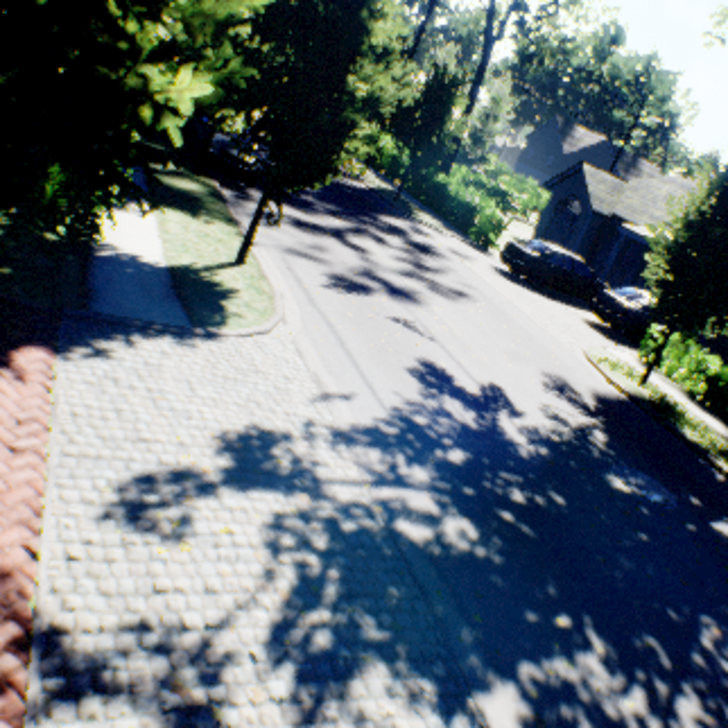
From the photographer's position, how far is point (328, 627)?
625 cm

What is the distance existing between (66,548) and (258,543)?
61.7 inches

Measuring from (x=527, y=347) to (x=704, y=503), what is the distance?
6218mm

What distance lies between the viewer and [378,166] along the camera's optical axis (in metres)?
40.4

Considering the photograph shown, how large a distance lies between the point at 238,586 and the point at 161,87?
5.64 metres

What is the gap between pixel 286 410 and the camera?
955 centimetres

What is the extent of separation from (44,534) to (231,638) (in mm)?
1699

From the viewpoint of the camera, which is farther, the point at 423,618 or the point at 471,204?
the point at 471,204

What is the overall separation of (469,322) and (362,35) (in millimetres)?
7711

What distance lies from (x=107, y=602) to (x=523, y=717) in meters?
3.40

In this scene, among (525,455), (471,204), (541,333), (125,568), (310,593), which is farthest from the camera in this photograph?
(471,204)

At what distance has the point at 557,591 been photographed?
319 inches

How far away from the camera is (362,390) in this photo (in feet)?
36.6

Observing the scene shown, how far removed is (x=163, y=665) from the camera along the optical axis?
544 centimetres

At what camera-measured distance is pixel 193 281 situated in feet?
40.7

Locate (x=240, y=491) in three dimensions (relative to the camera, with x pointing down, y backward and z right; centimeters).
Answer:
(121, -754, -116)

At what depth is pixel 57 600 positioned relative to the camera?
5.67 m

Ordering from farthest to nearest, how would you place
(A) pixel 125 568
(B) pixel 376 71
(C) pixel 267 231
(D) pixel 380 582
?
(C) pixel 267 231 > (B) pixel 376 71 > (D) pixel 380 582 > (A) pixel 125 568

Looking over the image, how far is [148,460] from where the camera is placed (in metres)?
7.53

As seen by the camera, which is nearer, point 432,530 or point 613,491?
point 432,530

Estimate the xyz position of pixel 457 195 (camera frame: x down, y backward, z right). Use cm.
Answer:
(-769, -3177, 432)

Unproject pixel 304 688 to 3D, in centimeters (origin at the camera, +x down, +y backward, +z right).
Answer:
(230, -562, -38)
